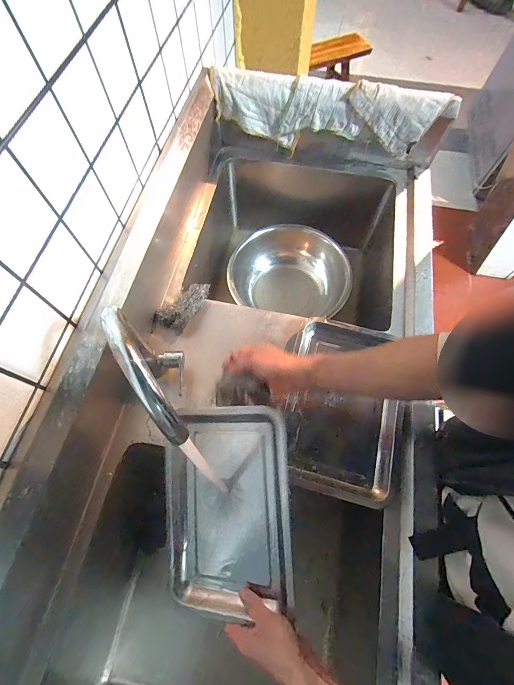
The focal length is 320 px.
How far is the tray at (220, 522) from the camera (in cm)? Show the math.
Edge pixels: (224, 407), (233, 623)
Real size ≈ 34.2 cm
Size in pixels = √((233 − 224)² + (623 − 407)²) = 216 px
Distance = focal length × real size / size in pixels = 320 × 34.2 / 216 = 50.7 cm
